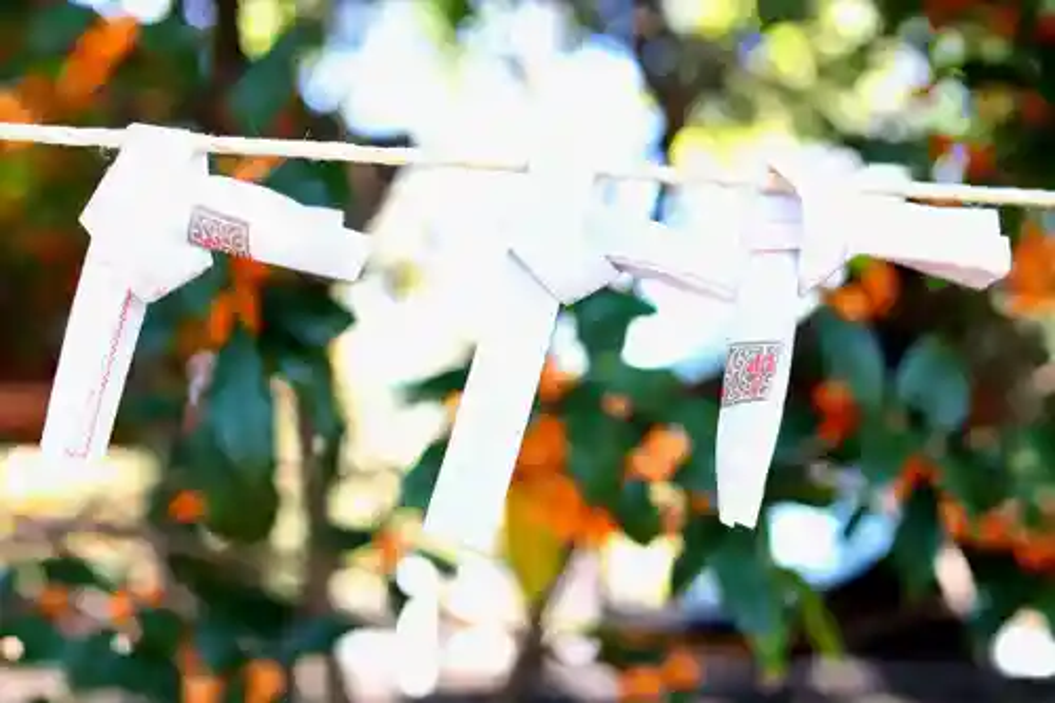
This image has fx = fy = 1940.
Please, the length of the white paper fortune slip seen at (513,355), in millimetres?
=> 96 mm or so.
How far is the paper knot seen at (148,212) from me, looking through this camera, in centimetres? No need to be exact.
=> 47 cm or so.
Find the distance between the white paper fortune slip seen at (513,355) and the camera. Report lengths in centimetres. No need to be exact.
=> It's about 48 cm away.
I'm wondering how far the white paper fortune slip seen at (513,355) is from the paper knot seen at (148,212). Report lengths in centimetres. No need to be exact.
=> 10 cm
